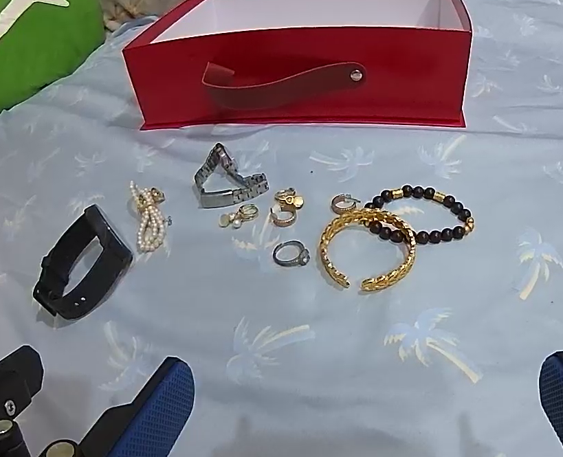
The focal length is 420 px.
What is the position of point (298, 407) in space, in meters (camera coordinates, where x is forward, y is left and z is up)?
(0.199, -0.006, -0.089)

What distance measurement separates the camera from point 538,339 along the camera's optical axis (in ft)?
0.645

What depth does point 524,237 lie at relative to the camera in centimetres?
25.0

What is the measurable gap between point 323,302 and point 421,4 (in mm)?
450

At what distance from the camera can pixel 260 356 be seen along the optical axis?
0.224m

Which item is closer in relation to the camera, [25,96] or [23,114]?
[23,114]

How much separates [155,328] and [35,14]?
67.7 cm

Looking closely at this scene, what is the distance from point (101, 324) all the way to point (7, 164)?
339 millimetres

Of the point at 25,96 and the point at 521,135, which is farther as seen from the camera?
the point at 25,96

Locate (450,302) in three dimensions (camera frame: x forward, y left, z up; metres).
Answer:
(0.226, -0.095, -0.042)

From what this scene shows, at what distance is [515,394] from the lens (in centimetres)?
17.9

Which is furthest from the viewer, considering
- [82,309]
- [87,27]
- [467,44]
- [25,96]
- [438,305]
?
[87,27]

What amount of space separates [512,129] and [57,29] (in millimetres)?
744

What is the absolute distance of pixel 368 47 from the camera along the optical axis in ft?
1.065

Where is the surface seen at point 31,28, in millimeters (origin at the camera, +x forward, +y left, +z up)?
(603, 464, 347)

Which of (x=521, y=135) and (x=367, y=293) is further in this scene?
(x=521, y=135)

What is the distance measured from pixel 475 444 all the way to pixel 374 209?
160 millimetres

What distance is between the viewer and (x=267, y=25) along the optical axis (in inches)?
22.15

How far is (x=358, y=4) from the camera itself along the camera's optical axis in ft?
1.680

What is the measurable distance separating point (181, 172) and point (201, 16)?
291 millimetres

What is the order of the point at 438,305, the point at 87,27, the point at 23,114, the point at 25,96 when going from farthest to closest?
the point at 87,27 → the point at 25,96 → the point at 23,114 → the point at 438,305

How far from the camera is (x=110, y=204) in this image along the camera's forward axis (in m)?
0.349

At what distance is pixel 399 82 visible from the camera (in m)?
0.342
